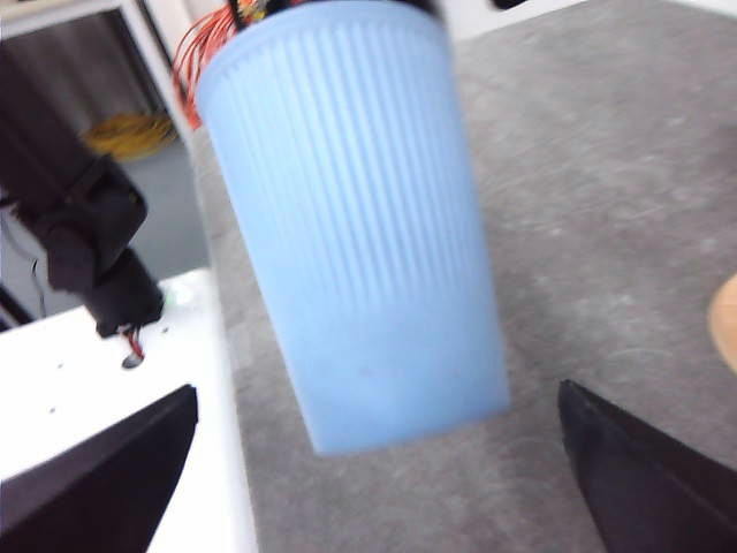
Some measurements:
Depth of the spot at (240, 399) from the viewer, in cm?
39.3 centimeters

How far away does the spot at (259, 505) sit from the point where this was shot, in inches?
12.9 inches

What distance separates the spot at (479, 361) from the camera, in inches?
5.9 inches

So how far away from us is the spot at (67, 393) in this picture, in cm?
43.1 centimeters

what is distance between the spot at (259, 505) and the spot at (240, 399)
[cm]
8.8 centimeters

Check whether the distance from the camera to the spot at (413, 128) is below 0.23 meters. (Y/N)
Y

